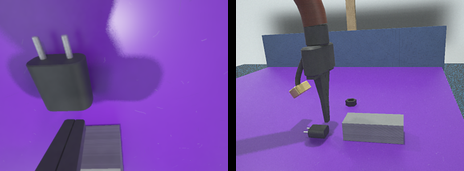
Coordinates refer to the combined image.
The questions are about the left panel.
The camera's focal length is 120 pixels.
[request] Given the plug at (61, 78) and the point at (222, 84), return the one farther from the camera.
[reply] the point at (222, 84)
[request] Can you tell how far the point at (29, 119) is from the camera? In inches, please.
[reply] Its depth is about 5.5 in.
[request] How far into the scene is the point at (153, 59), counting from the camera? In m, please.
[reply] About 0.097 m.
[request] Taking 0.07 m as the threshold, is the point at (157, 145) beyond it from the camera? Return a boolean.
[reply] true
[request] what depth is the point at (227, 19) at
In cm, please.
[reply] 8.1 cm or so.
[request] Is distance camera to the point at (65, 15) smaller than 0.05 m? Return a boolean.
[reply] false
